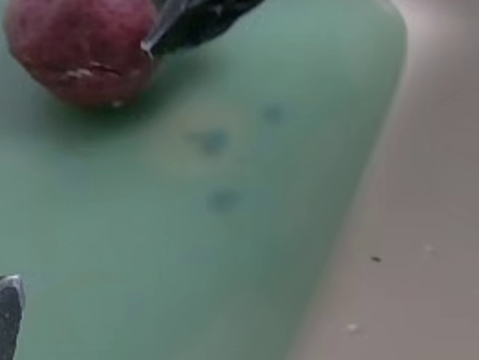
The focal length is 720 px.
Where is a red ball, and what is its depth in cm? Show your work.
Position in the image: (79, 17)
Opposite edges: (4, 24), (152, 24)
Apparent size = 152 - 4 = 148 px
True size ~ 5.0 cm
Distance = focal length * true size / apparent size = 720 * 5.0 / 148 = 24.3 cm
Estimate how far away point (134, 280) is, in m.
0.221
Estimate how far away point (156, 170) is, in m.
0.255
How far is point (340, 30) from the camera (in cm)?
32.5
